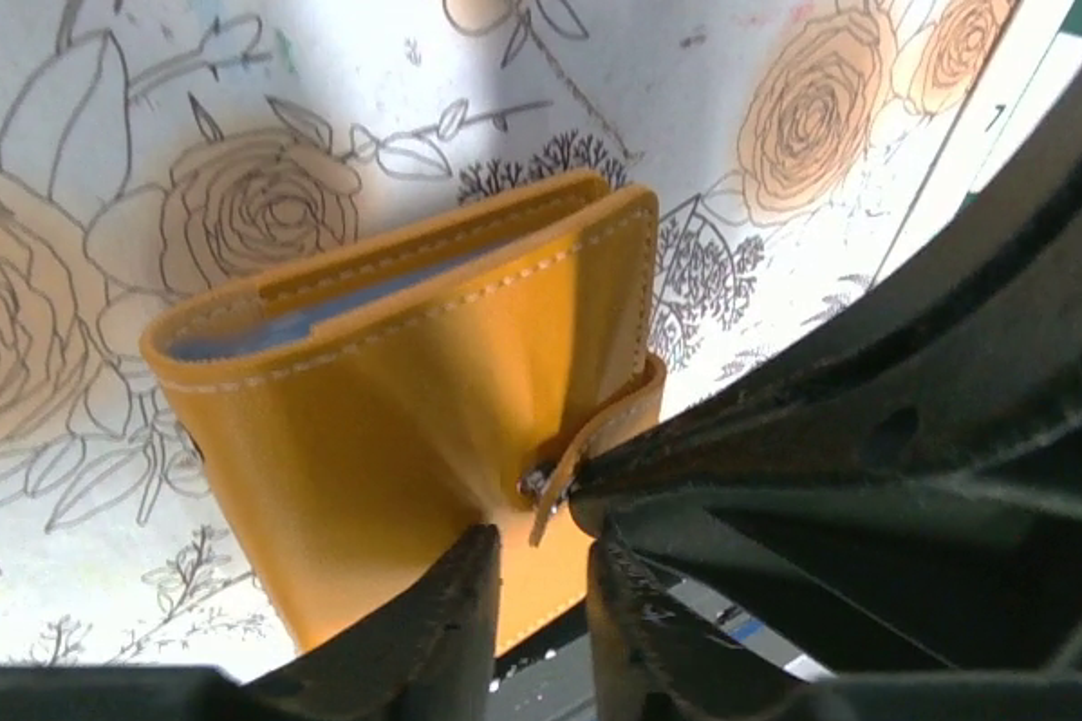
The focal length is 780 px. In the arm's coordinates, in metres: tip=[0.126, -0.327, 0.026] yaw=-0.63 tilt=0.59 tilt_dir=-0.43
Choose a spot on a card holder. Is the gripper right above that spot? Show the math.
Card holder: pixel (401, 378)
Going straight down, the gripper lands at: (529, 531)
Gap right in the picture ≈ -0.020 m
Gap up in the picture ≈ 0.048 m
Picture right, in the arm's axes = (cos(yaw), sin(yaw)) = (cos(-0.63), sin(-0.63)) = (0.808, -0.589)
Picture up, in the arm's axes = (-sin(yaw), cos(yaw)) = (0.589, 0.808)
Move = gap right · picture right + gap up · picture up = -0.020 · (0.808, -0.589) + 0.048 · (0.589, 0.808) = (0.012, 0.051) m
Target = tip + move = (0.126, -0.327) + (0.012, 0.051) = (0.138, -0.276) m
Distance to move = √(0.012² + 0.051²) = 0.052 m
Lined up (within 0.02 m)? 0.052 ≥ 0.02, so no
